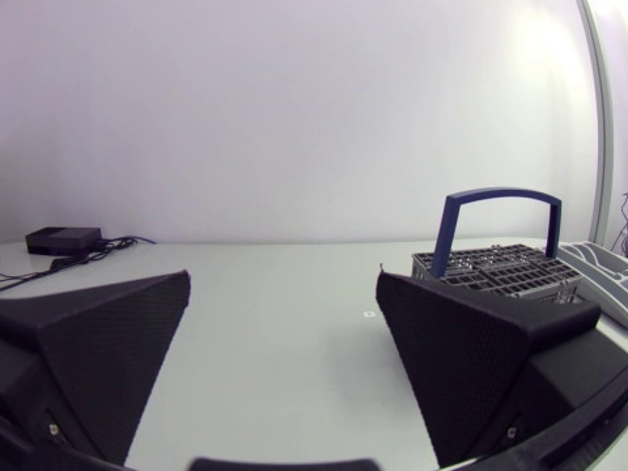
**Question:** camera to the point at 181,436 distance pls
(in millimeters) Return JSON.
**Answer:** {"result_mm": 212}

**Question:** What distance separates the point at 377,156 from the point at 172,327? (in millimeters) Return JSON.
**Answer:** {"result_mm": 762}

**Question:** how far away is the point at 72,98 from the point at 181,436
(in millimeters) Return JSON.
**Answer:** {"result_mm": 933}

**Question:** Need to know how much deeper the point at 377,156 is than the point at 366,275. (in millimeters) Return JSON.
**Answer:** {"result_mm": 163}

**Question:** How far is the point at 172,327 from me, looking through this camera? (in millimeters) Return JSON.
**Answer:** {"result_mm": 86}

**Question:** Please determine whether the point at 351,157 is closer to the camera than the point at 204,351. Return JSON.
**Answer:** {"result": false}

**Question:** Checking: how far is the point at 366,275 from the point at 351,157? (in millimeters) Return JSON.
**Answer:** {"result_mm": 328}

